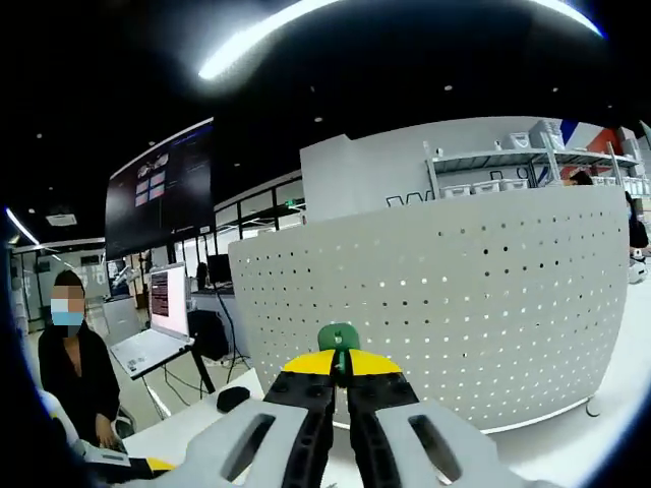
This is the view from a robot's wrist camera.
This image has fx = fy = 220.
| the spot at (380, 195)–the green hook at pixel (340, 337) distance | 267 cm |
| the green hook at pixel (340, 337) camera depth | 12 cm |
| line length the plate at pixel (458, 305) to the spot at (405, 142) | 277 cm |
